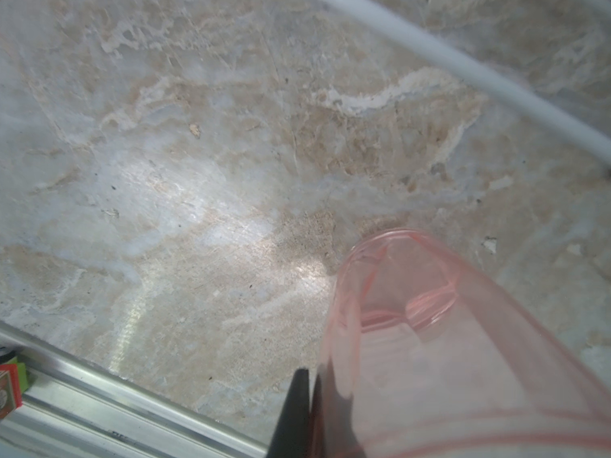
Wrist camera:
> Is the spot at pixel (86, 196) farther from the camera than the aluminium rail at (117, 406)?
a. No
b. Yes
a
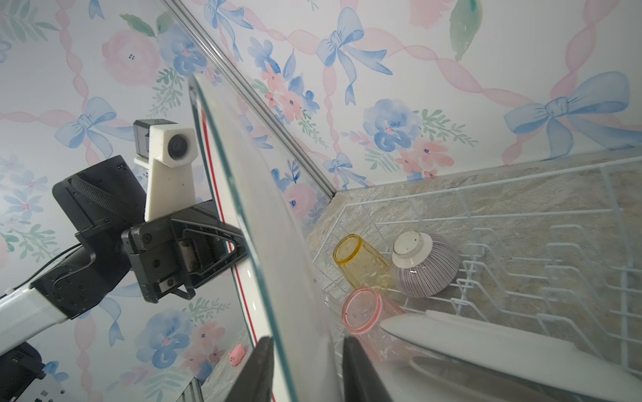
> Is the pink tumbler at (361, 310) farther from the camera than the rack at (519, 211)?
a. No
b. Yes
a
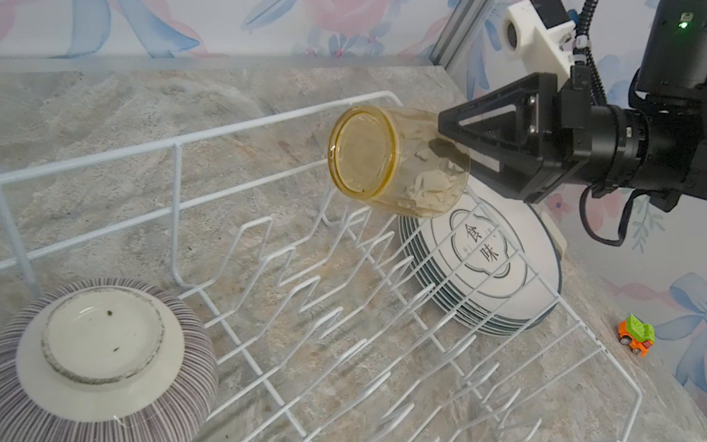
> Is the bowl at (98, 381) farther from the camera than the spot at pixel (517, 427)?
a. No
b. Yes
a
